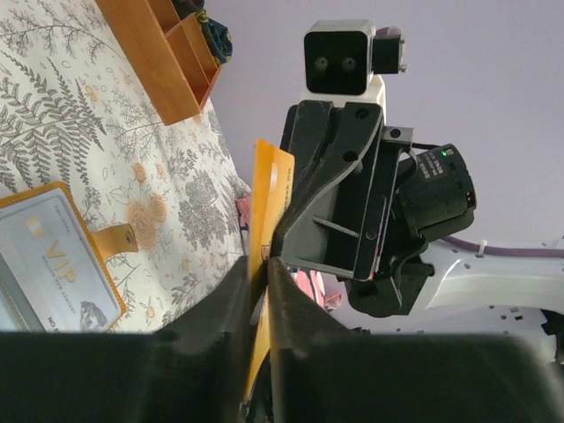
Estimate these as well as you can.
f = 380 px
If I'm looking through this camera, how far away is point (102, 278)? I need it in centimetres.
About 24.7 cm from the camera.
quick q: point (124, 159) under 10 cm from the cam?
no
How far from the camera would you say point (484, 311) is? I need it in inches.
17.1 in.
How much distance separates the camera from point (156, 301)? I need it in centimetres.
Its depth is about 32.3 cm.
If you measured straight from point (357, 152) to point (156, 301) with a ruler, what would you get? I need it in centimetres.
Somewhere around 22.0 cm.
